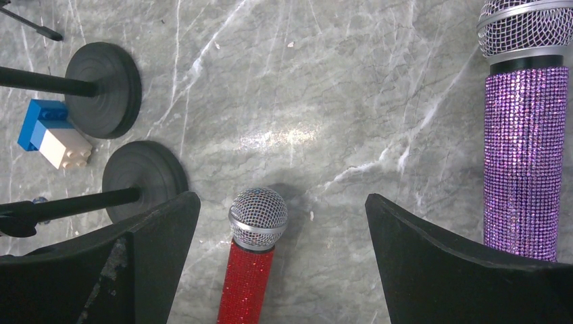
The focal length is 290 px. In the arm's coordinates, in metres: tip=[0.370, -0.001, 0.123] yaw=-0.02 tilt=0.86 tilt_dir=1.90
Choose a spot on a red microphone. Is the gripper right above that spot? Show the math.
Red microphone: pixel (257, 212)
Where the gripper would land: (335, 173)
Gap right in the image: about -0.050 m
Gap up in the image: about -0.029 m
Image right, in the arm's axes = (cos(yaw), sin(yaw)) = (cos(-0.02), sin(-0.02)) = (1.000, -0.020)
Image up, in the arm's axes = (-sin(yaw), cos(yaw)) = (0.020, 1.000)
Move = gap right * image right + gap up * image up = -0.050 * (1.000, -0.020) + (-0.029) * (0.020, 1.000) = (-0.051, -0.028) m
Goal = tip + move = (0.370, -0.001) + (-0.051, -0.028) = (0.319, -0.029) m
Distance to move = sqrt((-0.051)^2 + (-0.028)^2) = 0.058 m
Lined up (within 0.02 m)? 0.058 >= 0.02, so no
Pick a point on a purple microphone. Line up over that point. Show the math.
Purple microphone: pixel (524, 26)
Where the gripper would land: (335, 173)
Gap right in the image: about 0.119 m
Gap up in the image: about 0.093 m
Image right, in the arm's axes = (cos(yaw), sin(yaw)) = (cos(-0.02), sin(-0.02)) = (1.000, -0.020)
Image up, in the arm's axes = (-sin(yaw), cos(yaw)) = (0.020, 1.000)
Move = gap right * image right + gap up * image up = 0.119 * (1.000, -0.020) + 0.093 * (0.020, 1.000) = (0.121, 0.091) m
Goal = tip + move = (0.370, -0.001) + (0.121, 0.091) = (0.491, 0.090) m
Distance to move = sqrt(0.121^2 + 0.091^2) = 0.151 m
Lined up before moving (within 0.02 m)? 0.151 >= 0.02, so no
